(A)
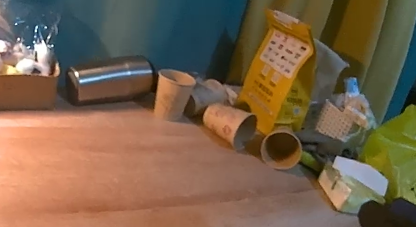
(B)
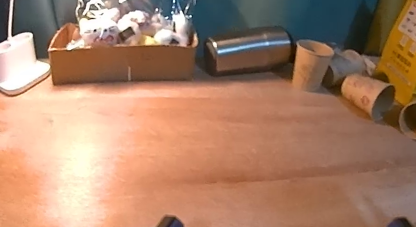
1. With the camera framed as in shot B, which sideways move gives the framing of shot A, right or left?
right
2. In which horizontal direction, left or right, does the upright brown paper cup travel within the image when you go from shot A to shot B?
right
